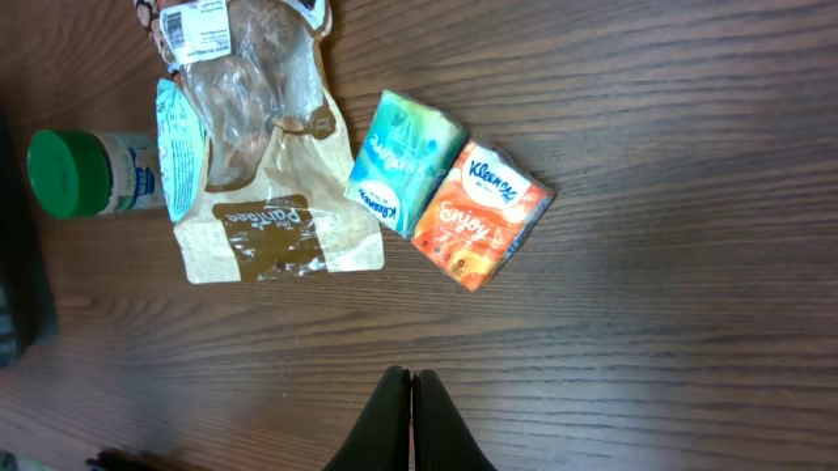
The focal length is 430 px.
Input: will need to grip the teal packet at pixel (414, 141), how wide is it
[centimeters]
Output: About 5.3 cm, judging by the image.
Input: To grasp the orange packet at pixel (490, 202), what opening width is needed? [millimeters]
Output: Probably around 54 mm.
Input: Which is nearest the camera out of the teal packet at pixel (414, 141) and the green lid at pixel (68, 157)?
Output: Closer: the teal packet
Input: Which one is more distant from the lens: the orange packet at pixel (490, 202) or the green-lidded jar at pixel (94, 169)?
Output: I think the green-lidded jar.
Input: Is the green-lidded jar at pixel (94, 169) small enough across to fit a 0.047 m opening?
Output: no
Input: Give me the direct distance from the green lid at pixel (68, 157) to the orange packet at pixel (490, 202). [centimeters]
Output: I get 30.0 cm.
